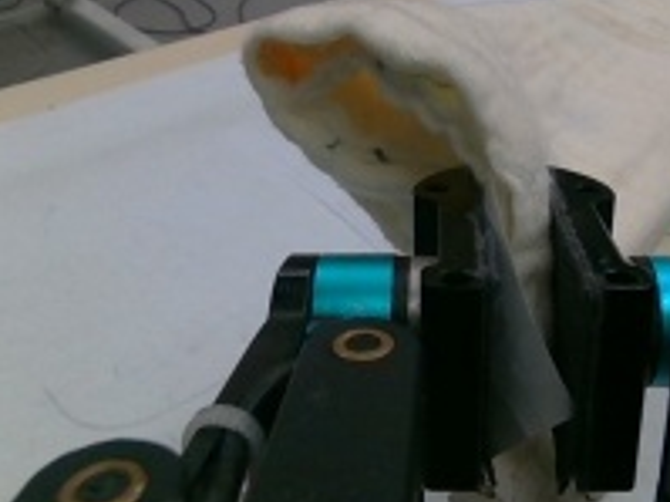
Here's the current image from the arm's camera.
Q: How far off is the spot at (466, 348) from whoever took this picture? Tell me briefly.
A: Estimated at 7.9 cm.
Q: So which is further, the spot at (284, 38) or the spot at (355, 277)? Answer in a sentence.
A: The spot at (284, 38) lies farther out.
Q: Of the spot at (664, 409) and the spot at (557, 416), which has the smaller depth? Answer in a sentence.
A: Pretty sure it's the spot at (557, 416).
